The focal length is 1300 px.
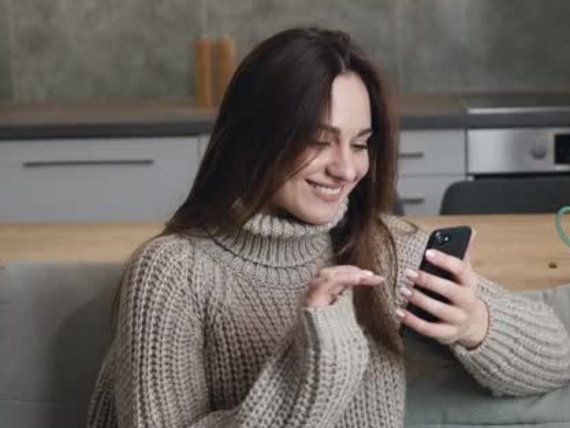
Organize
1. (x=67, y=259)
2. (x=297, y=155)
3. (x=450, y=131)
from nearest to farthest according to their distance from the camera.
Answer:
(x=297, y=155) < (x=67, y=259) < (x=450, y=131)

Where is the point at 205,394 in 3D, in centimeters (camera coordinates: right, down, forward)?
(-9, 21, 154)

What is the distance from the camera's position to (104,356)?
6.03 ft

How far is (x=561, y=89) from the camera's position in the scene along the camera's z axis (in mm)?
4459

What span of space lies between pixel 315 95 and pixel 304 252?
232 mm

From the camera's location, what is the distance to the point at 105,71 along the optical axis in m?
4.47

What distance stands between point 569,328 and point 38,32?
2.99 meters

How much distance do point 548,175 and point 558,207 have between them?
953 mm

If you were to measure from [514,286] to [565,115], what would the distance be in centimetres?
182

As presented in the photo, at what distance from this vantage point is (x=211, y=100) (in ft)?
13.9

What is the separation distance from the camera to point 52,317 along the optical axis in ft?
6.06

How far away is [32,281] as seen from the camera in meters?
1.86

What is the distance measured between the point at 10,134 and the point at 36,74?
666mm

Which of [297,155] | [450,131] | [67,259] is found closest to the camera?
[297,155]

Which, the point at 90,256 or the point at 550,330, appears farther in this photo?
the point at 90,256

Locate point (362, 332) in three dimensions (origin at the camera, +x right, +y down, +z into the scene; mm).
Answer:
(95, 144, 1578)

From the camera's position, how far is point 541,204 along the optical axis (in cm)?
298

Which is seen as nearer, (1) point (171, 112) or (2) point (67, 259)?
(2) point (67, 259)

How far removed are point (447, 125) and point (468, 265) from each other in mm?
2302

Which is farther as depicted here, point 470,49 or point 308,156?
point 470,49

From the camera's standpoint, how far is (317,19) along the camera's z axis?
4.43m

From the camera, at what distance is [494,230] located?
2.55 meters

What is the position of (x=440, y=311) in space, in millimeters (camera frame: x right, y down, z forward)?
(183, 114, 1525)
